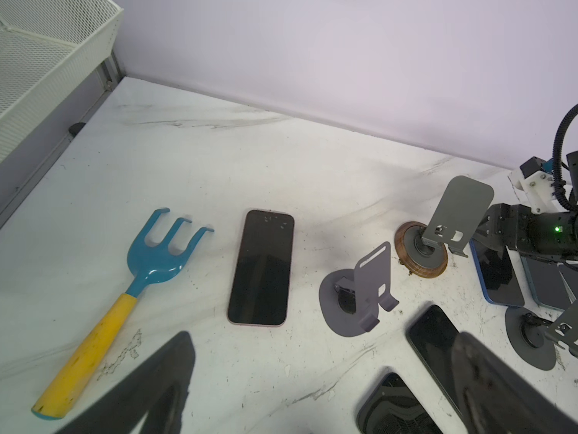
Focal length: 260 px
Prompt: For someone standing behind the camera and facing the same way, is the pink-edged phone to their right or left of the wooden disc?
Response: Left

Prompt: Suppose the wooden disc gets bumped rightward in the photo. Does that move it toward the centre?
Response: No

